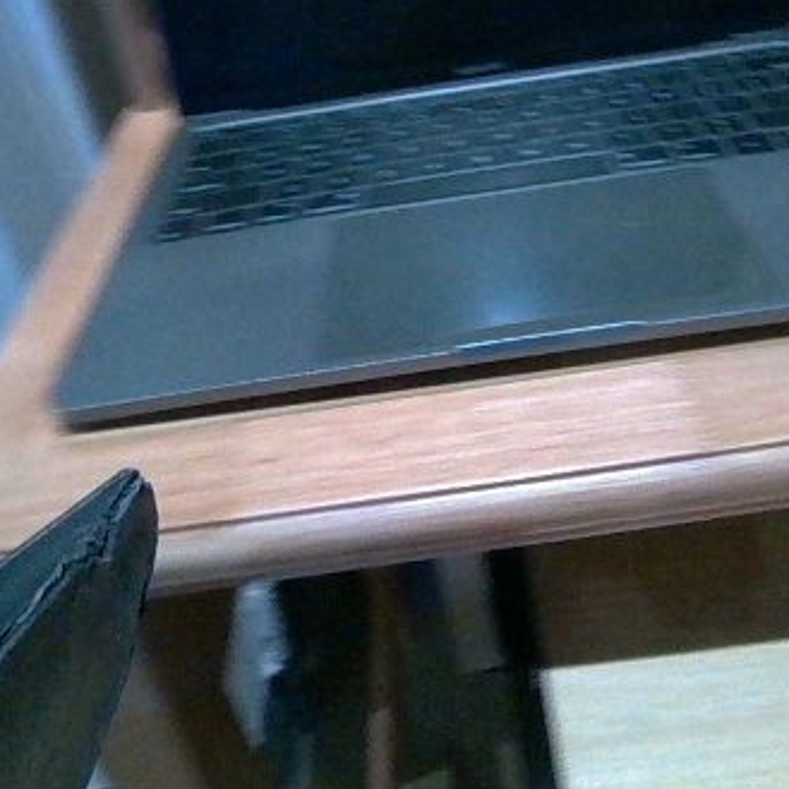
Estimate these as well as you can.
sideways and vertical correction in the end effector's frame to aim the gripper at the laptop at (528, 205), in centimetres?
Shift 1.8 cm to the right and 7.0 cm down.
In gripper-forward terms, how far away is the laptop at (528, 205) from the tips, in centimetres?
Still 24.2 cm.
